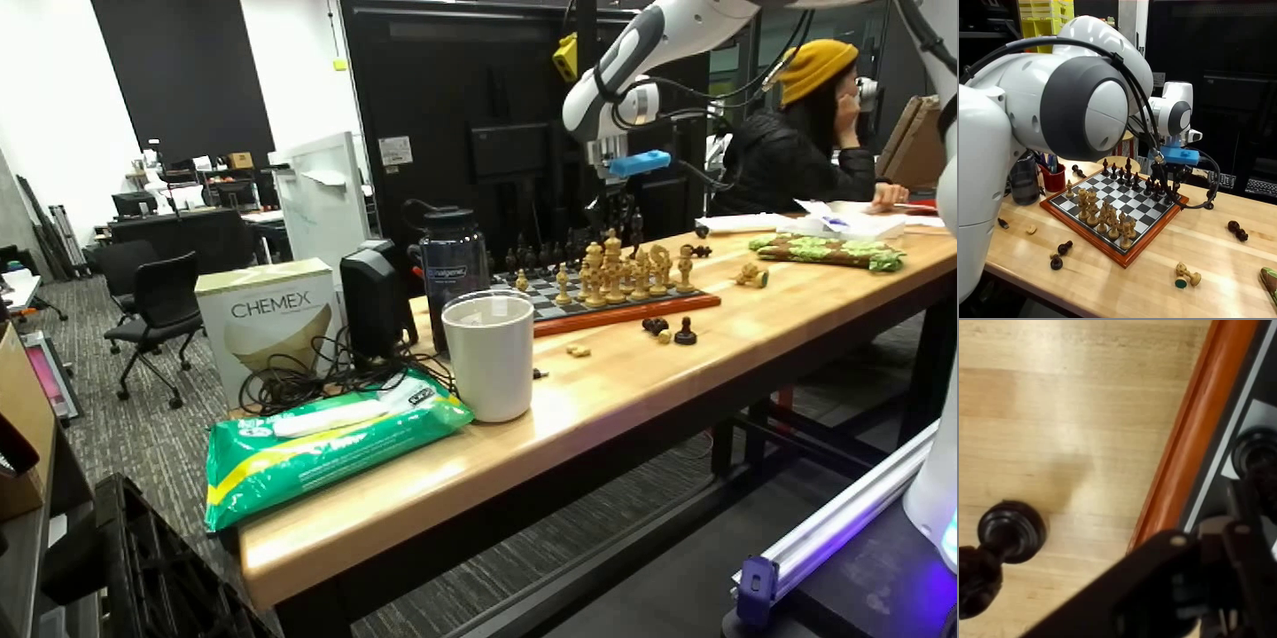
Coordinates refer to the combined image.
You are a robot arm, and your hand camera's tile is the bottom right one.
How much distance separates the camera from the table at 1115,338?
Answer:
0.215 meters
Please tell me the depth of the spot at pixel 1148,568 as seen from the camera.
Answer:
0.108 meters
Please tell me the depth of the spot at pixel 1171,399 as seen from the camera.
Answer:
0.219 meters
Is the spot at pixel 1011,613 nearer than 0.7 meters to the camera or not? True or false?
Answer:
True
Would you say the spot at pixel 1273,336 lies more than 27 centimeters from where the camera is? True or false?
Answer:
False
